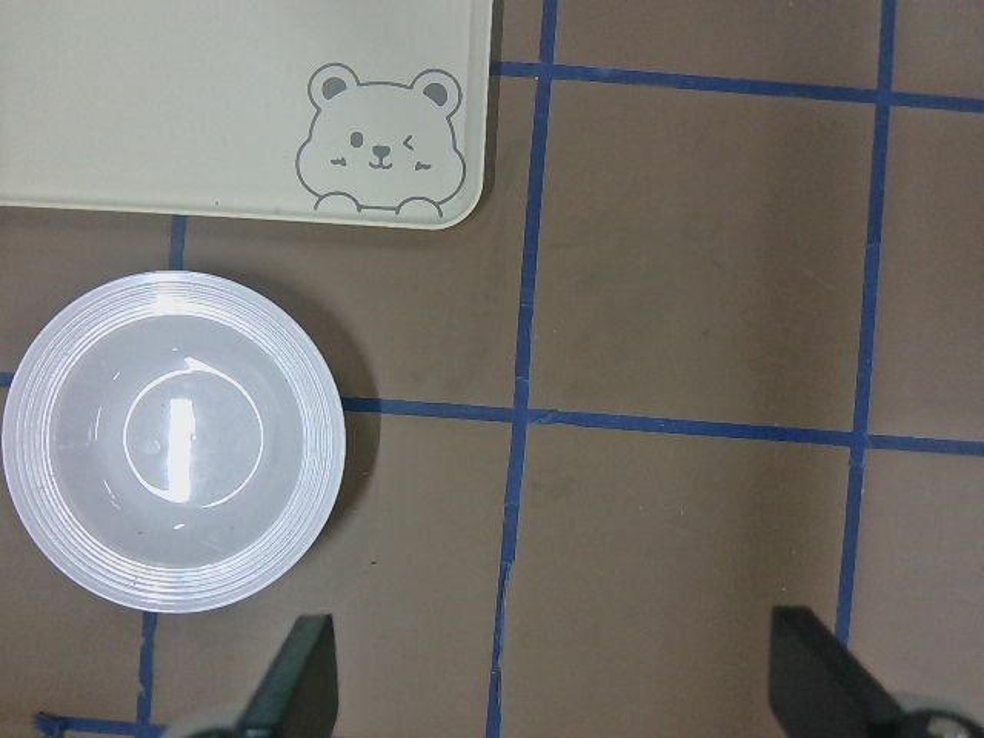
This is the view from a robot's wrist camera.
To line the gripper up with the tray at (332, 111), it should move 4.9 inches left and 7.7 inches up.
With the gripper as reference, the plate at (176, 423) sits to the left.
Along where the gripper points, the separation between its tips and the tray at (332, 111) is 13.9 inches.
